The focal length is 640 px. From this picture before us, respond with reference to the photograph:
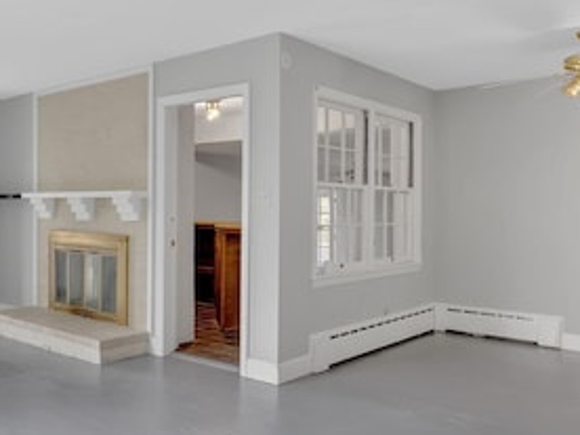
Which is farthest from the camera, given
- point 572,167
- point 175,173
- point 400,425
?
point 572,167

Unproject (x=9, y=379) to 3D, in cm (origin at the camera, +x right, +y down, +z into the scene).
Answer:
(-199, 115, 427)

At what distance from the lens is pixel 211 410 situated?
3874mm

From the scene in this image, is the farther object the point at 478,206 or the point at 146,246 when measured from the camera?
the point at 478,206

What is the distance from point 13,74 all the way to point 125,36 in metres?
1.68

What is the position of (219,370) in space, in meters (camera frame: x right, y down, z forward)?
(-0.55, 1.14, 4.79)

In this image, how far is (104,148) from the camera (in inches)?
224

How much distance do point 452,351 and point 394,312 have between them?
576 millimetres

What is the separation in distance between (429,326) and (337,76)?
2.89 metres

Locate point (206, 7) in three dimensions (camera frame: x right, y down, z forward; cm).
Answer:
(-51, -126, 380)

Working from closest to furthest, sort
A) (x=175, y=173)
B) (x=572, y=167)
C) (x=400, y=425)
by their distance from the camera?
1. (x=400, y=425)
2. (x=175, y=173)
3. (x=572, y=167)

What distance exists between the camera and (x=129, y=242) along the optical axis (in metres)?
5.49

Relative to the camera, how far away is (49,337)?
5204mm

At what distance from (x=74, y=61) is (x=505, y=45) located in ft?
10.8

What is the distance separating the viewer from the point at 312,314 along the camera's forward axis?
16.1ft

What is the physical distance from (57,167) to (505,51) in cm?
406

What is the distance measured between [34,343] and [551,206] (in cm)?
477

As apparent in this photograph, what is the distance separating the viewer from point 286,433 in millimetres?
3591

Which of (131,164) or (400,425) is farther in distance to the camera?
(131,164)

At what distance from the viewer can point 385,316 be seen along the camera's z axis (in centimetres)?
595

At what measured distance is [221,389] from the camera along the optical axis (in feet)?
14.2

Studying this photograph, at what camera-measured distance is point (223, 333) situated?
611 centimetres

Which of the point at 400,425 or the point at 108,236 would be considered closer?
the point at 400,425
